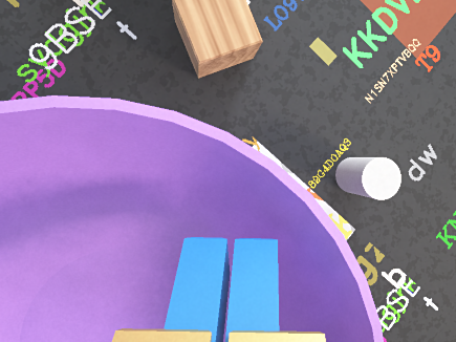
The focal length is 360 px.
> does the gripper's pointing line pass within 2.2 centimeters of the cap
Write 1 for yes and 0 for no.
0
> Sideways adjustment for the cube? Answer in cm.
Around 0.7 centimeters to the left.
> 4.7 centimeters forward along the gripper axis — would that still leave it short of the cap? Write 1 for yes and 0 for no.
0
> How far away from the fingertips is the spot at <287, 214>? Answer in cm.
The spot at <287, 214> is 2.2 centimeters away.
